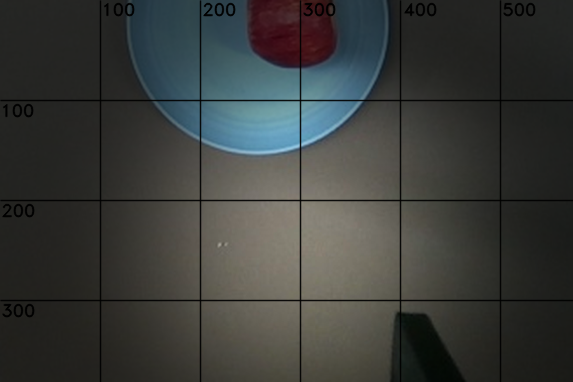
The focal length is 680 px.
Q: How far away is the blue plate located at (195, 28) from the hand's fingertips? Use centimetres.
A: My estimate: 39.0cm.
